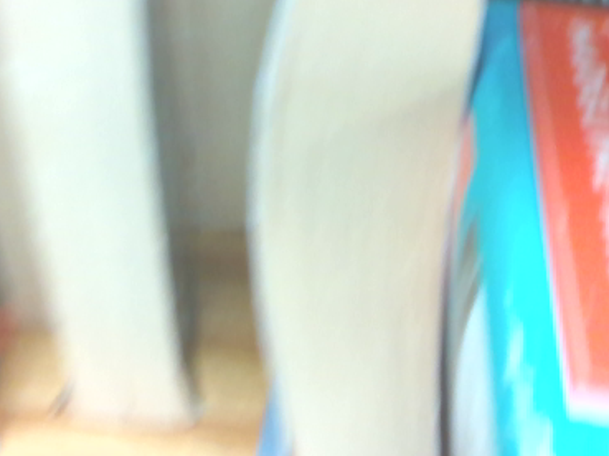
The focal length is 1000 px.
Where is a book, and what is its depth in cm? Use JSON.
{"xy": [378, 9], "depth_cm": 11.5}
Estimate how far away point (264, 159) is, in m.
0.12
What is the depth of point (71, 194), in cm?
16.3
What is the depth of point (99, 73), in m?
0.15
